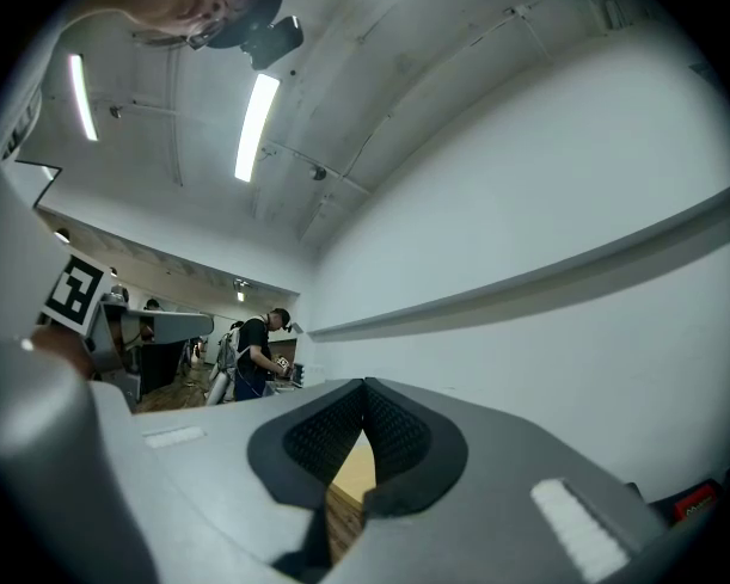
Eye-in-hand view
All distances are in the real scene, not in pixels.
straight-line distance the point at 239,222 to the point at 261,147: 4.8 ft
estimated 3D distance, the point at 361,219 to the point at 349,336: 4.5 ft
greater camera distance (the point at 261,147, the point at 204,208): the point at 204,208
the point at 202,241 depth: 7.1 ft
